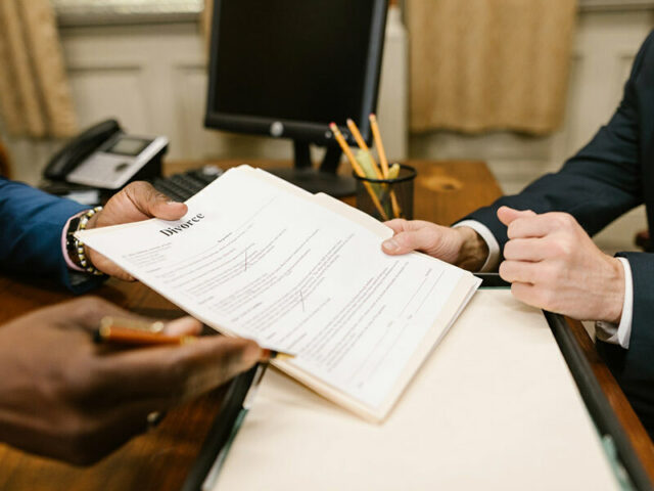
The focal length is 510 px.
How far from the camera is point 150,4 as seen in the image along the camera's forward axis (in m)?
2.11

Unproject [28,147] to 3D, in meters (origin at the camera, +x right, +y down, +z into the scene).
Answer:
(-1.34, -0.44, 2.35)

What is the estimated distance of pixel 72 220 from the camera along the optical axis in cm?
73

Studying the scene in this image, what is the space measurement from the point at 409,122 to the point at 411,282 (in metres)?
1.62

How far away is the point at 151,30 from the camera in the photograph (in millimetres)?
2108

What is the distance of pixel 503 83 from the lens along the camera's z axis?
1902 millimetres

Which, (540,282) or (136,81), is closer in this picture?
(540,282)

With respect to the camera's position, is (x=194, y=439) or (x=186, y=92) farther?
(x=186, y=92)

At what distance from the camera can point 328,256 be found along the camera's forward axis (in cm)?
54

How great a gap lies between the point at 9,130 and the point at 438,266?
2322 mm

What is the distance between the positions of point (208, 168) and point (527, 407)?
3.00 ft

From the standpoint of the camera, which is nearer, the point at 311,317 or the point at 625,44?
the point at 311,317

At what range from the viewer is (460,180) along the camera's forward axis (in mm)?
1150

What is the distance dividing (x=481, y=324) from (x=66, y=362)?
36 centimetres

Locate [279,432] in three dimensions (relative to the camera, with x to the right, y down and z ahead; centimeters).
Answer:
(-4, 14, 39)

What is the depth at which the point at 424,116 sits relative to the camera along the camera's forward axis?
6.55 feet

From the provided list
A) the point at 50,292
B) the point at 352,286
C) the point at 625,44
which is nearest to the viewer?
the point at 352,286

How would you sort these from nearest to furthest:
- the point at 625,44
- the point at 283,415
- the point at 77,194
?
the point at 283,415, the point at 77,194, the point at 625,44

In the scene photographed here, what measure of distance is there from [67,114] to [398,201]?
186 centimetres

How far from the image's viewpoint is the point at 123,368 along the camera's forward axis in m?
0.32

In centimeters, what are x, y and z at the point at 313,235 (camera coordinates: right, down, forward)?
(-1, -1, 56)

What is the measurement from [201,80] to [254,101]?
110 cm

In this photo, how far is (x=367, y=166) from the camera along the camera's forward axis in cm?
82
